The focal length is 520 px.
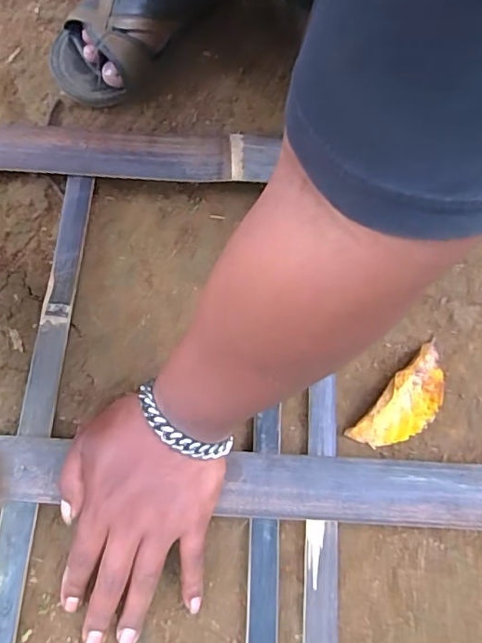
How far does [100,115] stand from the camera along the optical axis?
517mm

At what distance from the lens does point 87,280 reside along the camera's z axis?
458mm

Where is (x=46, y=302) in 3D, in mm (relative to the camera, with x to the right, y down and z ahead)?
(-167, -15, 430)

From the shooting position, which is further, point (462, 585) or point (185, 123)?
point (185, 123)

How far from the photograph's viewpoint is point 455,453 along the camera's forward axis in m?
0.444

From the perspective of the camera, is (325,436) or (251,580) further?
(325,436)

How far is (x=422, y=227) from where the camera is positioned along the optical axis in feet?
0.580

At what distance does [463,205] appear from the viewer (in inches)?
6.77

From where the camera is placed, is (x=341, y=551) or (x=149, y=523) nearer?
(x=149, y=523)

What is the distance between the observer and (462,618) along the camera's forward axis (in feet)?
1.311

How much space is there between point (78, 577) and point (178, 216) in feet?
1.045

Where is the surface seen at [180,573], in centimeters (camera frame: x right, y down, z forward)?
(-4.8, 18.8, 38.3)

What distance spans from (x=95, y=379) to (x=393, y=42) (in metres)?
0.348

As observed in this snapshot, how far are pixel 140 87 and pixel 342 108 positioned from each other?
0.424 metres

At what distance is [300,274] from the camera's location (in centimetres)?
20.3

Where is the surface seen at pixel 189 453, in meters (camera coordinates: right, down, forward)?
(-0.038, 0.092, 0.359)

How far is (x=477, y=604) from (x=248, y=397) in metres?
0.265

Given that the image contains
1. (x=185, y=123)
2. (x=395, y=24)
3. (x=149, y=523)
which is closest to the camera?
(x=395, y=24)

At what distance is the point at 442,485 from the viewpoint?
411mm

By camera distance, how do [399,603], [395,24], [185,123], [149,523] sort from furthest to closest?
[185,123], [399,603], [149,523], [395,24]

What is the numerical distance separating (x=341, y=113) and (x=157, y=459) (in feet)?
0.860

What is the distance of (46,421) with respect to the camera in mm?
403

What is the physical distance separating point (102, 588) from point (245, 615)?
0.345 ft
